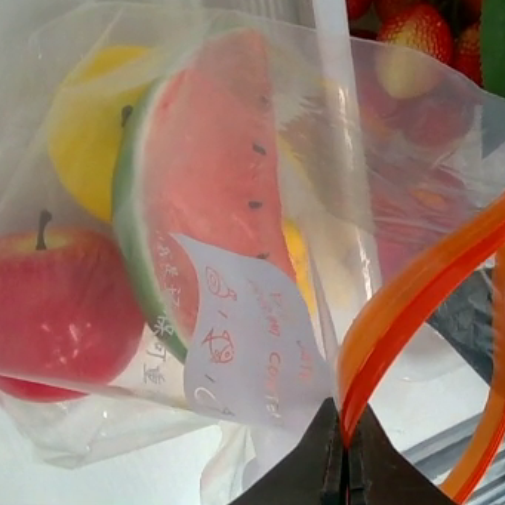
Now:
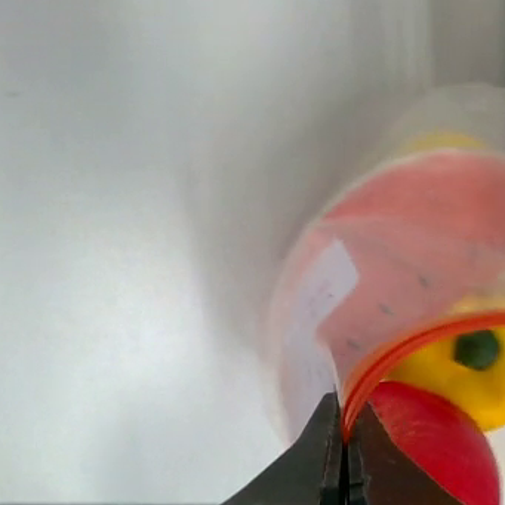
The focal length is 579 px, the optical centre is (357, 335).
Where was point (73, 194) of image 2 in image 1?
out of view
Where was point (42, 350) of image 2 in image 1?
out of view
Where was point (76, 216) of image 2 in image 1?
out of view
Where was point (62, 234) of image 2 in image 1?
out of view
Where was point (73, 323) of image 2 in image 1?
out of view
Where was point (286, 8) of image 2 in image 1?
out of view
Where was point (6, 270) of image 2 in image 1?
out of view
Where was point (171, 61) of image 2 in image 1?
out of view
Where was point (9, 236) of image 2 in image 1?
out of view
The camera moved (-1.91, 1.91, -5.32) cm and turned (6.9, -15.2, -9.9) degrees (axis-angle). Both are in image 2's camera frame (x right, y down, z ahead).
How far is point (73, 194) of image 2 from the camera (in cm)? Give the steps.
Same point in image 1: out of view, so can't triangulate
Depth ~ 34.1 cm
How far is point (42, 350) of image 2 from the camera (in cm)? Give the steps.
Same point in image 1: out of view, so can't triangulate
Depth ~ 36.3 cm
